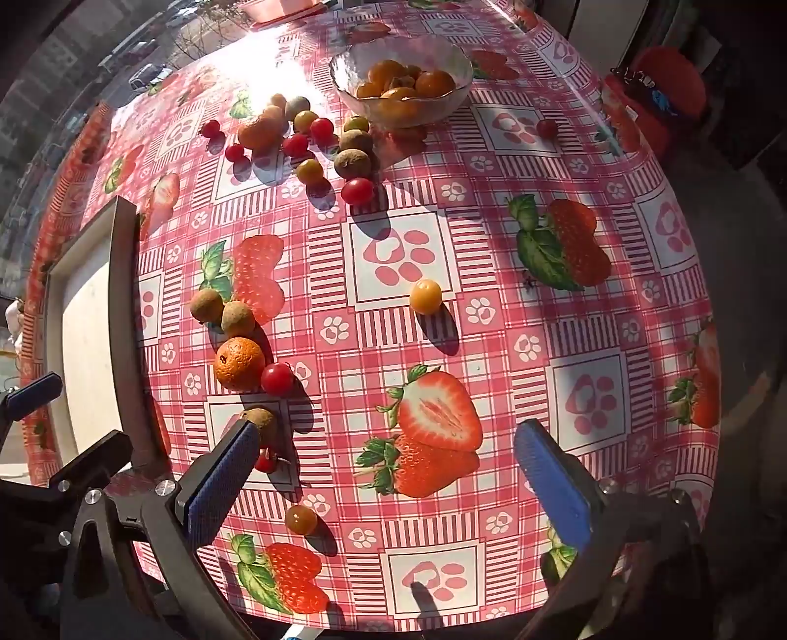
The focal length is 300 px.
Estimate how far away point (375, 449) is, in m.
0.192
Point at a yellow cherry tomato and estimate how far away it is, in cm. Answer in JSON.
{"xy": [427, 294], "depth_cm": 18.4}
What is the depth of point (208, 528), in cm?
6.1
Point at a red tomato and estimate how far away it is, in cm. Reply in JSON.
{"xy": [359, 189], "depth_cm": 19.8}
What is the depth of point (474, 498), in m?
0.180
